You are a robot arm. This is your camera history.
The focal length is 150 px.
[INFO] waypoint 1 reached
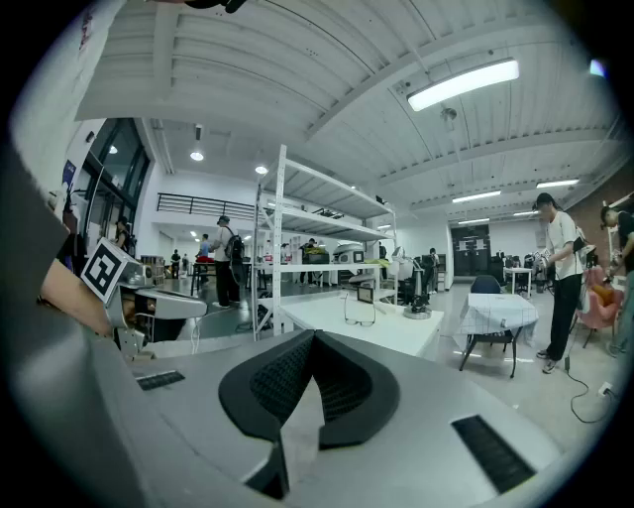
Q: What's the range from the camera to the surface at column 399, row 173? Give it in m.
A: 2.58 meters
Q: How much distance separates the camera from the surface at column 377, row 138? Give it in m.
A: 1.84 meters
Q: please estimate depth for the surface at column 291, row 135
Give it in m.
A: 1.74 meters
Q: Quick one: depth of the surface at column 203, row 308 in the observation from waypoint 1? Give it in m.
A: 0.18 meters
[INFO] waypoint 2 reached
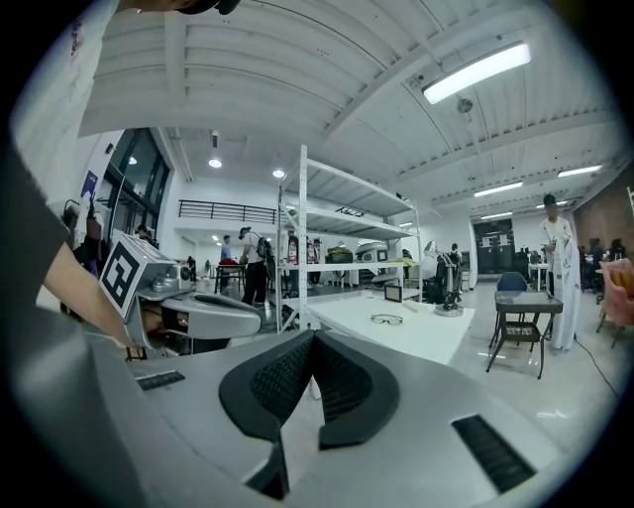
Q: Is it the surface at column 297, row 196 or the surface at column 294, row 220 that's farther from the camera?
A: the surface at column 297, row 196
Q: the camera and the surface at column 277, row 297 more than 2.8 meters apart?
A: no
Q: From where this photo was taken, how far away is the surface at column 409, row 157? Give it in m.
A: 2.18 meters
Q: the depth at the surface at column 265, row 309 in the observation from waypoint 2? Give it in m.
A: 2.23 meters
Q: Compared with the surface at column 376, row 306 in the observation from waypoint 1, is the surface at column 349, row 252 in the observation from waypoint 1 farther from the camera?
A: yes
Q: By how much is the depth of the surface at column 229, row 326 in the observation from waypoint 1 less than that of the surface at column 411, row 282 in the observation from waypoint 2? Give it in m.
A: 1.34 meters
